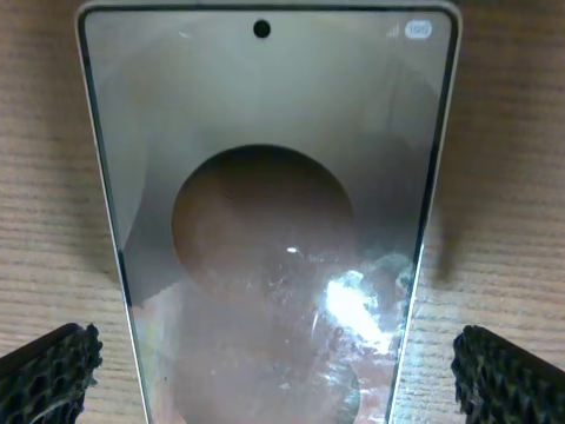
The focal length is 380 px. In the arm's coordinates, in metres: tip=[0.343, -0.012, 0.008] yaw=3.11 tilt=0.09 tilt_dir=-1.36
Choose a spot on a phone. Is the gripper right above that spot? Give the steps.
Phone: at (268, 105)
Where the gripper would land: (273, 314)
Offset right in the image ≈ -0.002 m
Offset up in the image ≈ 0.058 m
Image right, in the arm's axes = (cos(yaw), sin(yaw)) = (cos(3.11), sin(3.11)) = (-1.000, 0.032)
Image up, in the arm's axes = (-sin(yaw), cos(yaw)) = (-0.032, -1.000)
Move = offset right × image right + offset up × image up = -0.002 × (-1.000, 0.032) + 0.058 × (-0.032, -1.000) = (0.000, -0.058) m
New position = tip + move = (0.343, -0.012) + (0.000, -0.058) = (0.343, -0.070) m
Distance to move = √(0.000² + (-0.058)²) = 0.058 m
Lined up (within 0.02 m)? 0.058 ≥ 0.02, so no
